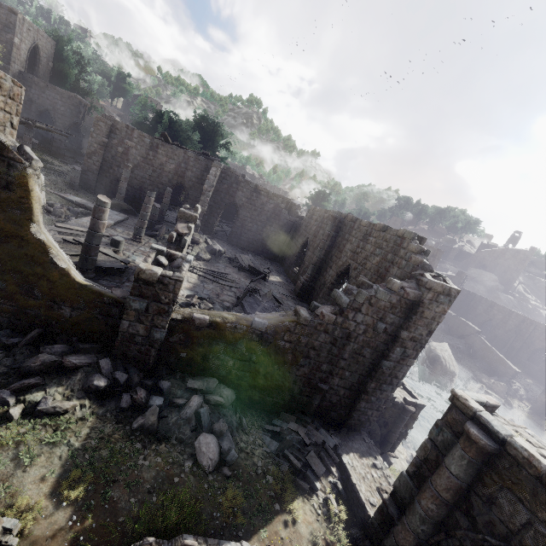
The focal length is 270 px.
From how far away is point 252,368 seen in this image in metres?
10.3

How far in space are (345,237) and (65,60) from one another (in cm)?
3771

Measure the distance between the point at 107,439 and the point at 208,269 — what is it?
11463 mm

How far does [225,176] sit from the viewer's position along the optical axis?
26391mm

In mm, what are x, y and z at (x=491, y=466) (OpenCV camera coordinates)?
(4822, 4258, 6016)

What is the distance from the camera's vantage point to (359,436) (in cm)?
1172

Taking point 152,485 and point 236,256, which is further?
point 236,256

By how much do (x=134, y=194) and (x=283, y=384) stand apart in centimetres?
2308

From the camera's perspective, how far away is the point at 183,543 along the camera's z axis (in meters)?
5.15

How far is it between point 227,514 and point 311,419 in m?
5.03

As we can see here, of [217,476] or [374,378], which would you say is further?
[374,378]

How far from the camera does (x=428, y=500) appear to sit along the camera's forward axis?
6680mm

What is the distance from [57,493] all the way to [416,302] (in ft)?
38.2

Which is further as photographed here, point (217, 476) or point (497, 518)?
point (217, 476)

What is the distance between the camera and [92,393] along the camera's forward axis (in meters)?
7.75

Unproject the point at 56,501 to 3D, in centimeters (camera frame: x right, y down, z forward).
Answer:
(-440, 465, 556)

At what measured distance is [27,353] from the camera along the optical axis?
7.93 m

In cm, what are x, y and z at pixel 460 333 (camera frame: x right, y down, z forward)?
(2686, 875, 3916)

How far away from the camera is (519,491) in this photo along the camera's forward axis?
18.1 feet

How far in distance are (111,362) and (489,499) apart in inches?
411

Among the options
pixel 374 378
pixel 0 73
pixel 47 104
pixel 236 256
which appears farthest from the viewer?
pixel 47 104

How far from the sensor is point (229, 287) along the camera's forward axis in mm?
16562

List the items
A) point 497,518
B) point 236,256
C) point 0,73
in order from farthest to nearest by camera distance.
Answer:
1. point 236,256
2. point 0,73
3. point 497,518
